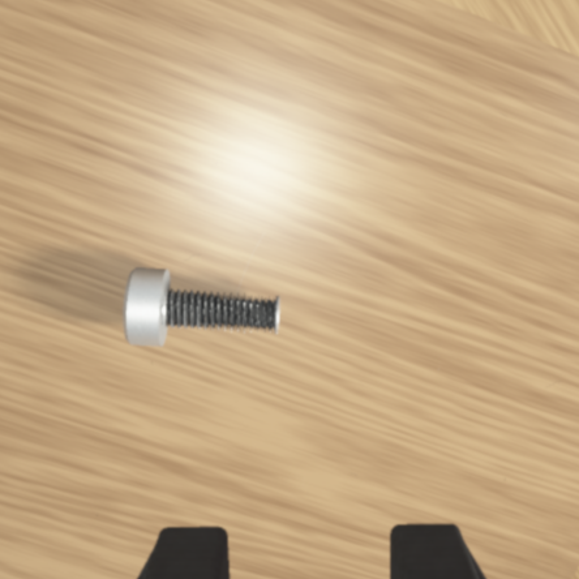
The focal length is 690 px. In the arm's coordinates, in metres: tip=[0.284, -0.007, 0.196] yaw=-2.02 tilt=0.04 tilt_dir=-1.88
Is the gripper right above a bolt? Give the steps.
Bolt: at (187, 309)
Spot straight below the gripper: (283, 278)
Error right in the picture ≈ -0.038 m
Error up in the picture ≈ -0.007 m
Picture right, in the arm's axes = (cos(yaw), sin(yaw)) = (cos(-2.02), sin(-2.02)) = (-0.434, -0.901)
Picture up, in the arm's axes = (-sin(yaw), cos(yaw)) = (0.901, -0.434)
Move = error right × picture right + error up × picture up = -0.038 × (-0.434, -0.901) + (-0.007) × (0.901, -0.434) = (0.010, 0.037) m
New position = tip + move = (0.284, -0.007) + (0.010, 0.037) = (0.294, 0.030) m
Distance to move = √(0.010² + 0.037²) = 0.038 m
Lined up (within 0.02 m)? 0.038 ≥ 0.02, so no
